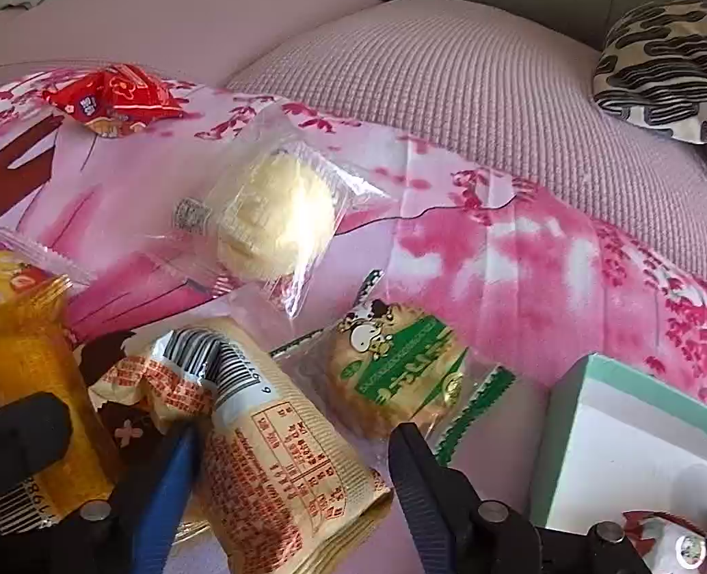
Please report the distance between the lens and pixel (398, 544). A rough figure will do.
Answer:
The camera is 12 cm from pixel (398, 544).
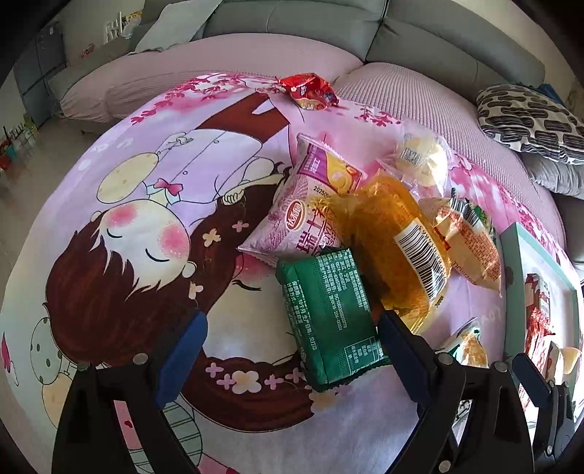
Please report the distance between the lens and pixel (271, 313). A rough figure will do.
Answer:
The camera is 14 cm from pixel (271, 313).
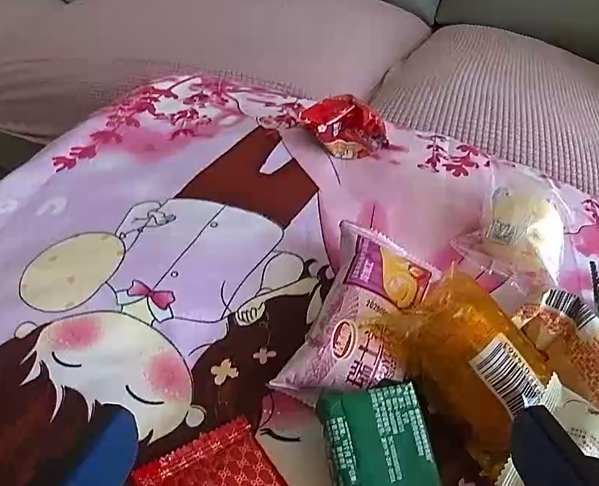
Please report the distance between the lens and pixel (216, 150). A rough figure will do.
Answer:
The camera is 34 cm from pixel (216, 150).
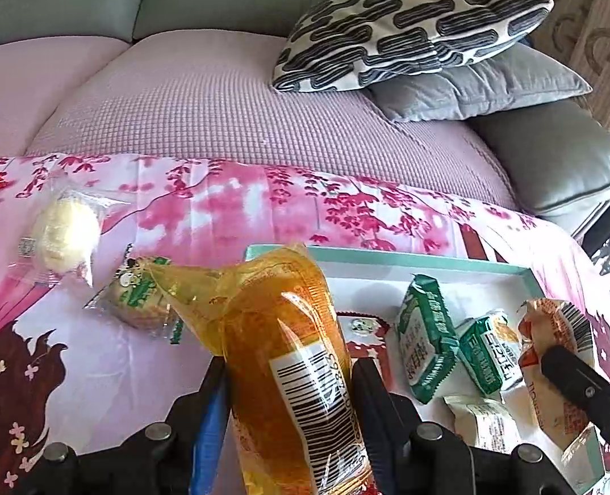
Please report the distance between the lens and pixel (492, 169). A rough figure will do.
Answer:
The camera is 50 cm from pixel (492, 169).
